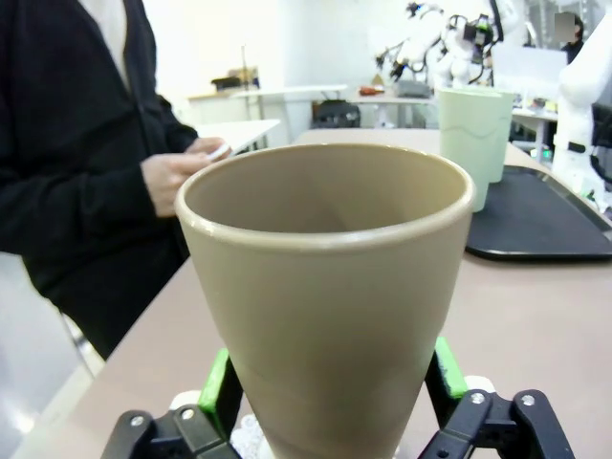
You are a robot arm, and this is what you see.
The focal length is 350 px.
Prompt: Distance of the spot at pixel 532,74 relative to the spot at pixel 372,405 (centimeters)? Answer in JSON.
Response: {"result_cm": 249.2}

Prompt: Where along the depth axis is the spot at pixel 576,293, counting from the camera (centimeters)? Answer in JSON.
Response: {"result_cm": 26.7}

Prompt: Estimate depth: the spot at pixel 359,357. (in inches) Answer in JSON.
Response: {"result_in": 2.9}

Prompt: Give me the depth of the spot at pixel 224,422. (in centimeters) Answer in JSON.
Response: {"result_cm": 9.9}

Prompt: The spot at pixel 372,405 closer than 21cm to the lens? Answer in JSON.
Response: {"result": true}

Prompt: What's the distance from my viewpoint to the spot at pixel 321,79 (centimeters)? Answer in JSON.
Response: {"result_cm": 467.5}

